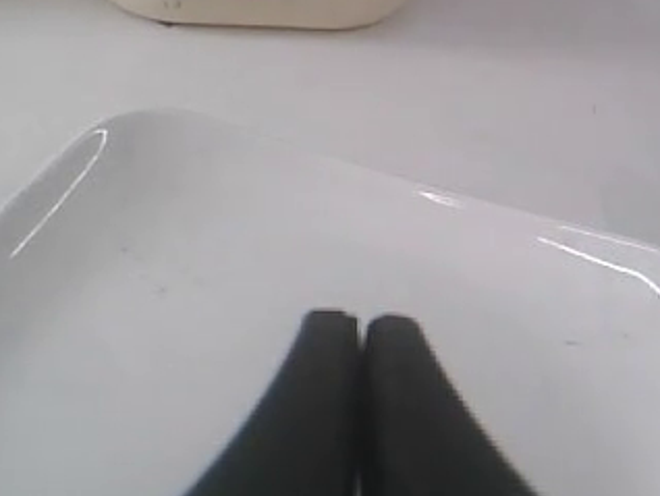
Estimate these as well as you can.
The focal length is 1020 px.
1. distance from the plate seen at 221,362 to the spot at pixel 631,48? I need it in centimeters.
approx 28 centimeters
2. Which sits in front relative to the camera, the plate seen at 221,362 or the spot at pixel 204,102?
The plate seen at 221,362 is in front.
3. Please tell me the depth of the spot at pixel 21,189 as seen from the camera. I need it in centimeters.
Maybe 35 centimeters.
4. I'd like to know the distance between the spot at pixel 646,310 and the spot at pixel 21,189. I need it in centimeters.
Close to 22 centimeters.
